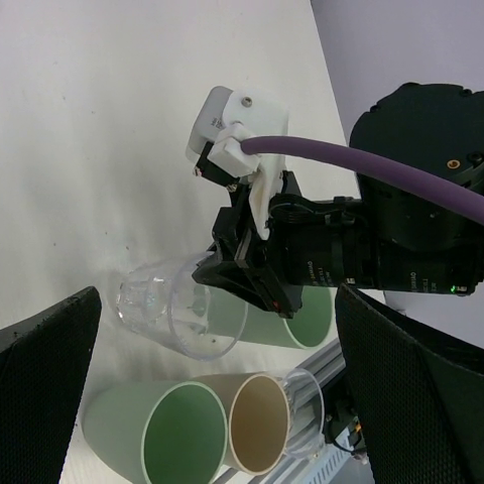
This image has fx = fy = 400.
Query: If I nudge the gripper to the left, will it move away from the larger mint-green cup located at (159, 433)?
[A] No
[B] Yes
Result: A
Query: Name the horizontal side of the tan cup located at (254, 398), as seen in the picture, where the gripper is.
[A] left
[B] right
Result: A
